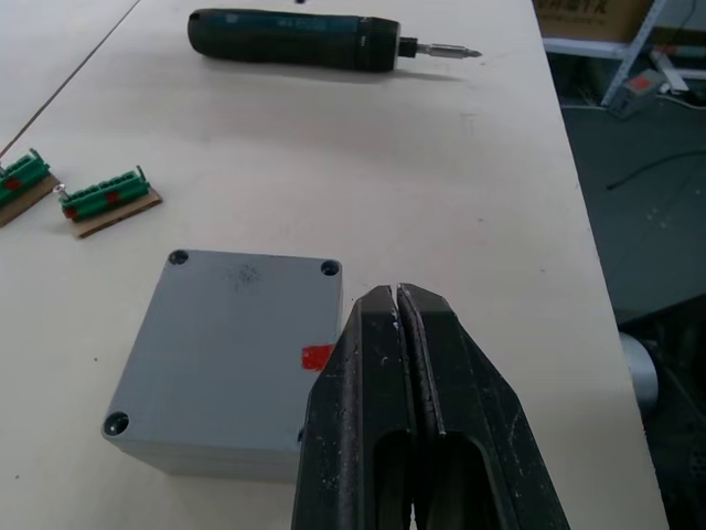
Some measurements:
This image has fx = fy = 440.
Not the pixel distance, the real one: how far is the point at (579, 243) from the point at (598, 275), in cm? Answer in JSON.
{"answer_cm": 2.4}
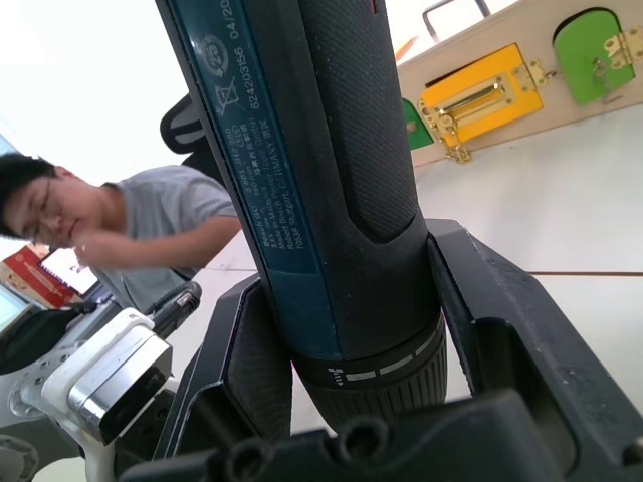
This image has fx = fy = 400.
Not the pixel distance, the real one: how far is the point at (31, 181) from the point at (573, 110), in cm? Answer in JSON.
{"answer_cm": 98.5}
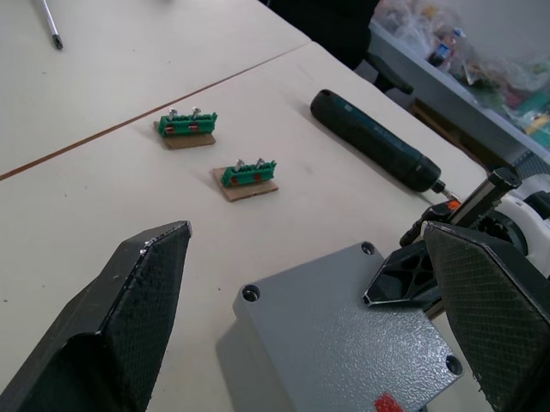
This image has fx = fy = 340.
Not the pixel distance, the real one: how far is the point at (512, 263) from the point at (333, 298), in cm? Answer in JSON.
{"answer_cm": 9.7}
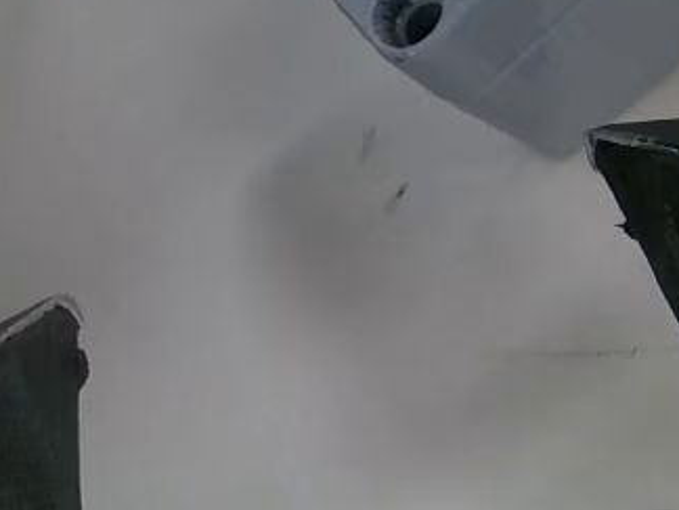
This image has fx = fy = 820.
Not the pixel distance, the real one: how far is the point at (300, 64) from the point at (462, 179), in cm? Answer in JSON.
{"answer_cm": 3.9}
